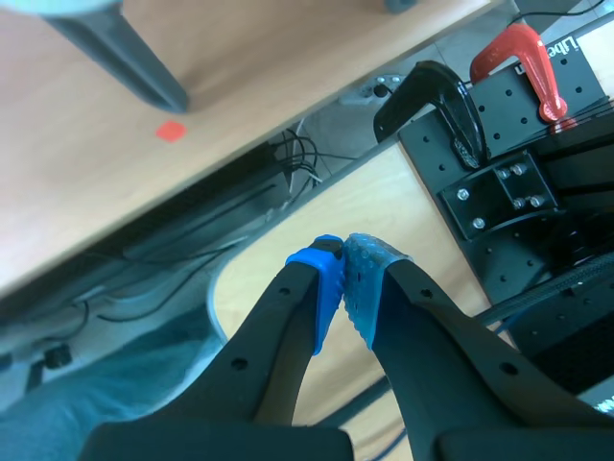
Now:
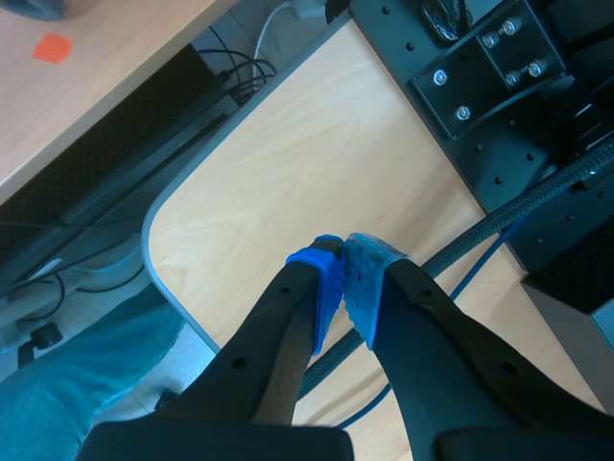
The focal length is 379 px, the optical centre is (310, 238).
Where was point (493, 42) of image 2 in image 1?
[505, 176]
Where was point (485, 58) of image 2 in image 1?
[499, 184]
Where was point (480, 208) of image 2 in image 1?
[486, 299]
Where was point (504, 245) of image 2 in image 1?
[504, 332]
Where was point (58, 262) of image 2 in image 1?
[100, 289]
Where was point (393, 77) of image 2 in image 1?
[427, 187]
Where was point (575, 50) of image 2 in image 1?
[564, 195]
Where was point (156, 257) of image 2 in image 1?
[219, 301]
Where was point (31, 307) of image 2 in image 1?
[57, 327]
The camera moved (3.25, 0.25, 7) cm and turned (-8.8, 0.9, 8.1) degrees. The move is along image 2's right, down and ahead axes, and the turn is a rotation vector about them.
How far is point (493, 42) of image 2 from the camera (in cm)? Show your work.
Same point in image 1: (505, 176)
Lens distortion: small
With the camera's turn undone = (505, 176) rotated by (8.8, -0.9, -8.1) degrees = (491, 87)
Disparity in y = 87 − 42 = 45 px
Pixels from centre = 87 − 238 = -151 px
Depth = (focal length × move down − pixels from centre × move ahead) / disparity = (379 × 0.25 − (-151) × 7) / 45 = (94.75 − (-1057)) / 45 = 1151.75 / 45 = 25.6 cm
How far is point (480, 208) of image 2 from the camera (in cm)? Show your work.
Same point in image 1: (486, 299)
Lens distortion: small
With the camera's turn undone = (486, 299) rotated by (8.8, -0.9, -8.1) degrees = (480, 216)
Disparity in y = 216 − 208 = 8 px, too small to triangulate
Estimated depth ≈ 30.3 cm
